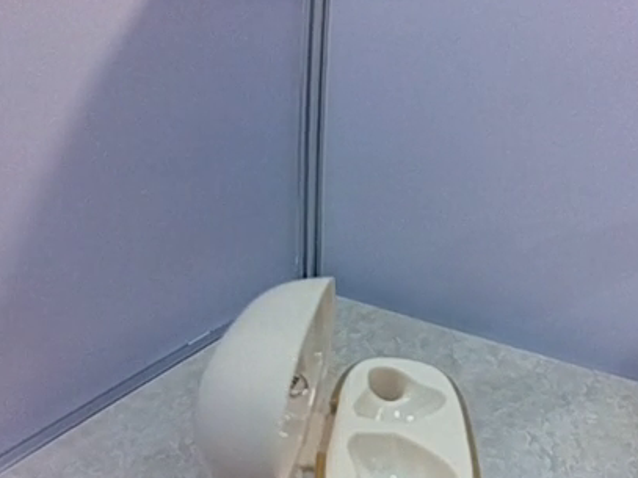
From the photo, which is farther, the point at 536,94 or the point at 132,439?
the point at 536,94

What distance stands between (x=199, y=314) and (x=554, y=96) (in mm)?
598

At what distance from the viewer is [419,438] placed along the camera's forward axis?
0.073m

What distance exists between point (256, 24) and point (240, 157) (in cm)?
20.0

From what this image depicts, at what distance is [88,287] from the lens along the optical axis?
0.598 meters

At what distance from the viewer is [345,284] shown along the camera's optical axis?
97.0 centimetres

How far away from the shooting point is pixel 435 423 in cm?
7.6

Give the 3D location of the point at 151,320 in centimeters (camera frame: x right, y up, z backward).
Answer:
(-22.8, -10.7, -69.3)

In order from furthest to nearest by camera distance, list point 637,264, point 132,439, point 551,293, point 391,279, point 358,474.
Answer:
point 391,279
point 551,293
point 637,264
point 132,439
point 358,474

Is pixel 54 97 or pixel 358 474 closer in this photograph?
pixel 358 474

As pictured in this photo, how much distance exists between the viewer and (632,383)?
2.073ft

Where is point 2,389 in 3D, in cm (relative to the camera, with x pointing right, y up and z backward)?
(-35.7, -15.9, -51.0)

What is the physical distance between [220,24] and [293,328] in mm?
690

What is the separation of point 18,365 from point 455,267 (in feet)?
2.121

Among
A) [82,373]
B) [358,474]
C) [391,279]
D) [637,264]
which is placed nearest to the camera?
[358,474]

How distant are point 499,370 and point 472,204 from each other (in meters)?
0.259

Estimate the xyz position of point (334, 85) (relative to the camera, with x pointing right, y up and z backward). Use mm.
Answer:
(23, 258, -874)

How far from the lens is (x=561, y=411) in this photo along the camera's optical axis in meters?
0.588

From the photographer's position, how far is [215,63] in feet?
2.294

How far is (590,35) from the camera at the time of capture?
0.624 m

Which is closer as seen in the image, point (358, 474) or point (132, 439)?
point (358, 474)

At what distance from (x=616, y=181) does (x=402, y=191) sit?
1.115 feet

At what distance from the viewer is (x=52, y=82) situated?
0.504 metres
